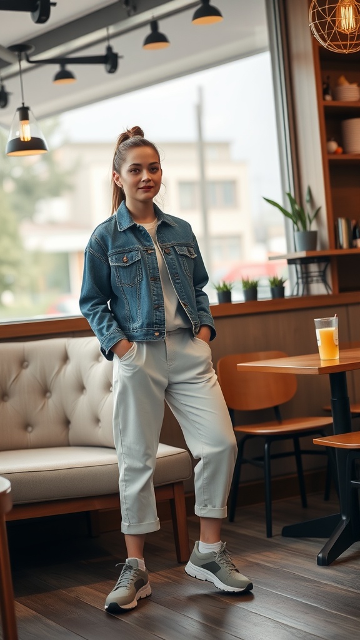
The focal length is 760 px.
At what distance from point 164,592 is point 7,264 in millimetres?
2033

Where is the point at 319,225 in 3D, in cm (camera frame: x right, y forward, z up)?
(75, 412, 51)

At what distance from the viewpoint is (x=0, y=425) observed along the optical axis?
125 inches

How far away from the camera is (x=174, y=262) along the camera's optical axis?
2531 mm

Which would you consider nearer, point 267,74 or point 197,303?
point 197,303

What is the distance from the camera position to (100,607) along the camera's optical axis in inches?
97.0

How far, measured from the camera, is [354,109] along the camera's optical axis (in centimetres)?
421

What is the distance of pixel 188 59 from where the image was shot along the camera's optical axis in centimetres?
426

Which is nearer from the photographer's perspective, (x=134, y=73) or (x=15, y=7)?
(x=15, y=7)

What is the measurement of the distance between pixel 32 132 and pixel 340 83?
1716mm

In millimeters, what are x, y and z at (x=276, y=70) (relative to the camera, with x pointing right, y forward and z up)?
(536, 4238, 1381)

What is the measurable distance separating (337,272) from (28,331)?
183 centimetres

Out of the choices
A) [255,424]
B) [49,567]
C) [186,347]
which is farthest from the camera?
[255,424]

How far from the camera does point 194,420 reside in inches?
99.3

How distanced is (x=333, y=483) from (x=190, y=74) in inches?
92.4

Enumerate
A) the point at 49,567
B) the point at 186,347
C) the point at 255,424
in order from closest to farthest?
the point at 186,347 < the point at 49,567 < the point at 255,424

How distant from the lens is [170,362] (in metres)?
2.49

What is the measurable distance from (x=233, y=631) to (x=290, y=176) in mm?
2678

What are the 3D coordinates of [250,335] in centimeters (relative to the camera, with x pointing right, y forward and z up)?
(35, 384, -8)

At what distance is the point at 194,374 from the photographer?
2506mm

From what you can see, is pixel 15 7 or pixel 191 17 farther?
pixel 191 17

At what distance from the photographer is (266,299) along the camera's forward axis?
3967 millimetres

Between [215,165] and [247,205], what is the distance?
0.95 ft
